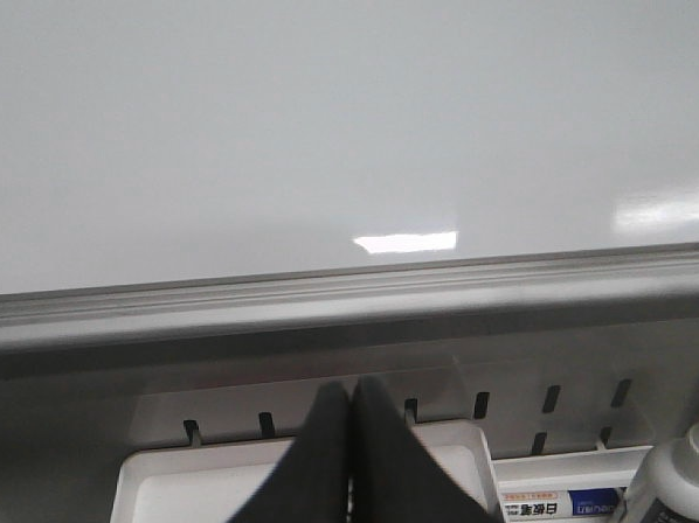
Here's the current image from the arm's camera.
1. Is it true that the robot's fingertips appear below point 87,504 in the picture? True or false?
False.
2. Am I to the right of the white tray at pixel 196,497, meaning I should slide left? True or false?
true
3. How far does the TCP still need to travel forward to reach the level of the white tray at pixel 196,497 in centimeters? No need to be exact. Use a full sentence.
Along the tool axis, the white tray at pixel 196,497 sits beyond the tool tip by 15 cm.
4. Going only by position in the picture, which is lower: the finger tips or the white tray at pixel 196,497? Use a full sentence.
The white tray at pixel 196,497 is lower in the picture.
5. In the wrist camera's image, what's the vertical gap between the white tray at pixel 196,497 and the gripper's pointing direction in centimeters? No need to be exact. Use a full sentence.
To line the gripper up with the white tray at pixel 196,497 in its own frame, it must move 16 cm down.
